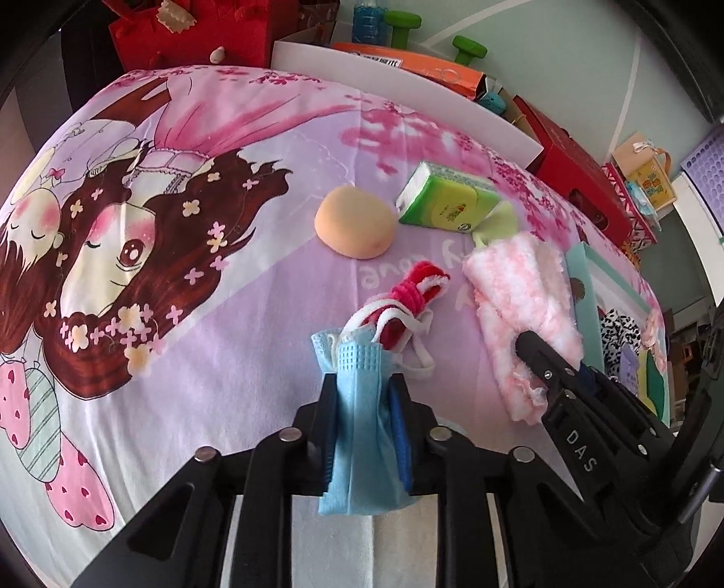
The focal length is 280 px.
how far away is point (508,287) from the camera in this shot Close to 15.5 cm.
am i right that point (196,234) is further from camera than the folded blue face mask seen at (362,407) yes
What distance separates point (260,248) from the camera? Somewhere near 14.8 cm.
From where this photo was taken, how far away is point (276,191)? Somewhere near 16.5 cm.
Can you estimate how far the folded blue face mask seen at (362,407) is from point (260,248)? I'd say 10.4 cm.
